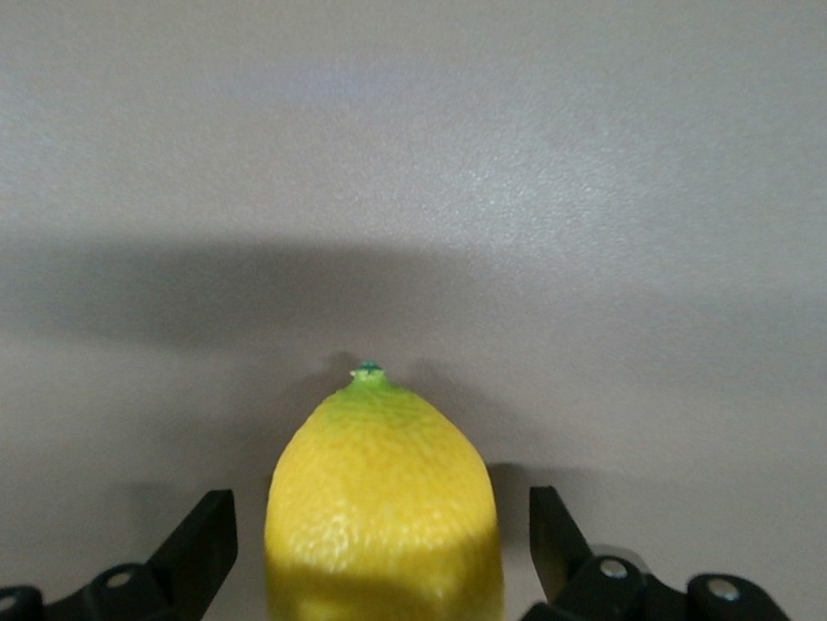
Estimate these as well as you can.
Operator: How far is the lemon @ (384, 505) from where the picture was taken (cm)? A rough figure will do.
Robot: 11cm
